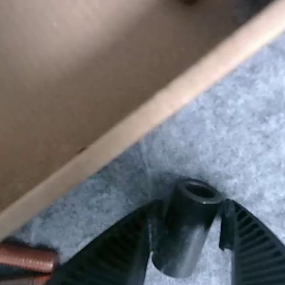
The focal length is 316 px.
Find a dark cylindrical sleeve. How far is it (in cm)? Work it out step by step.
Position in the image: (187, 229)
Edges: (169, 276), (203, 181)
Size in the image = sqrt((203 - 169)^2 + (276 - 181)^2) = 101 px
Actual size: about 3.7 cm
Depth = focal length * actual size / size in the image = 316 * 3.7 / 101 = 11.6 cm
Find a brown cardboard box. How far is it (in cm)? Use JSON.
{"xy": [58, 87], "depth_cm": 11.7}
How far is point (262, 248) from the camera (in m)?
0.097
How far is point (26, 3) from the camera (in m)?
0.109
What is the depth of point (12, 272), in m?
0.142
